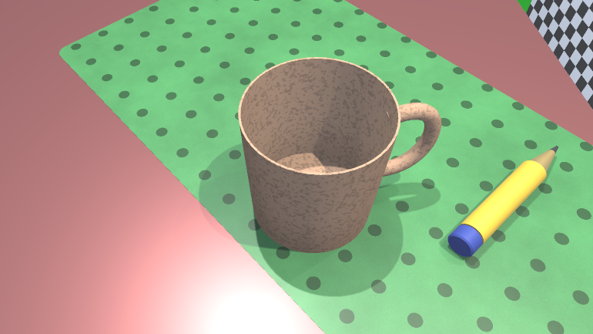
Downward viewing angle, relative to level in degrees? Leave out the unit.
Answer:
52
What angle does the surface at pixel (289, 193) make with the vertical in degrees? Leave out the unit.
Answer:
2
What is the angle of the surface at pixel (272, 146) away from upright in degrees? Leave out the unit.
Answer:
2
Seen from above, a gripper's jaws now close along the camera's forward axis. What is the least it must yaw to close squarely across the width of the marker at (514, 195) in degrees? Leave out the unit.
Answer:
44
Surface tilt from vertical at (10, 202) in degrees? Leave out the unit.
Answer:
90
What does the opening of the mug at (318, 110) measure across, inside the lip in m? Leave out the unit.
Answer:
0.085
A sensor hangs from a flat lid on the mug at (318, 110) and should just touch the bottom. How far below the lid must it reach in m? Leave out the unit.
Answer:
0.084
